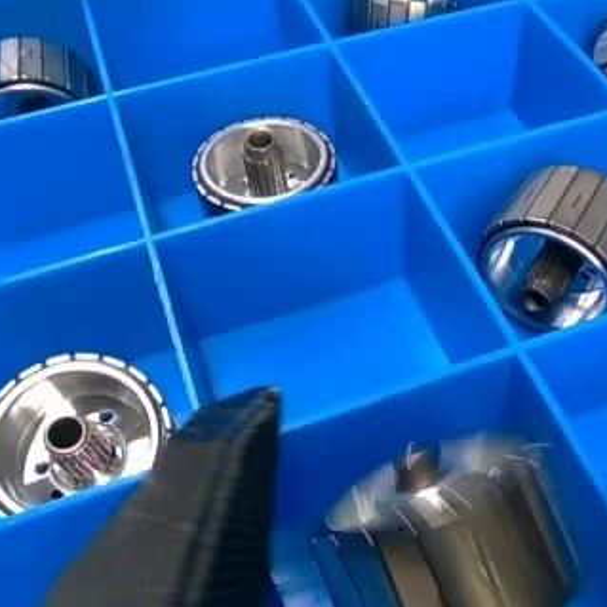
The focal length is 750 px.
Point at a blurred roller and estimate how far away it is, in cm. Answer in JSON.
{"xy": [446, 571], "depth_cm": 10.0}
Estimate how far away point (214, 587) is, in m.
0.067
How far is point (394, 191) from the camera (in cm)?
16.1
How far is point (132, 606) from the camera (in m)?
0.062
